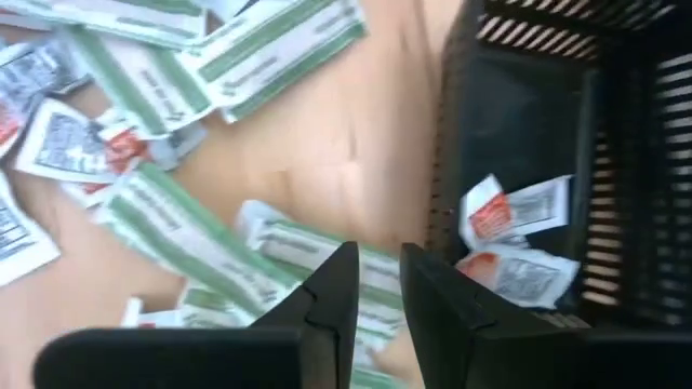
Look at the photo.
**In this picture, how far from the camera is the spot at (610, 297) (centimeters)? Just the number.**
16.8

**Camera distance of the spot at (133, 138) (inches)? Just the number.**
5.5

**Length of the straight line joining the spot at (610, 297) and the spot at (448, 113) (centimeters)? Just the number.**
12.0

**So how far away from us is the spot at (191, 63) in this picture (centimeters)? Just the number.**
13.9

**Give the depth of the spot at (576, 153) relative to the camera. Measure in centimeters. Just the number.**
18.5

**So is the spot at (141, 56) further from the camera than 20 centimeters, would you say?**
no

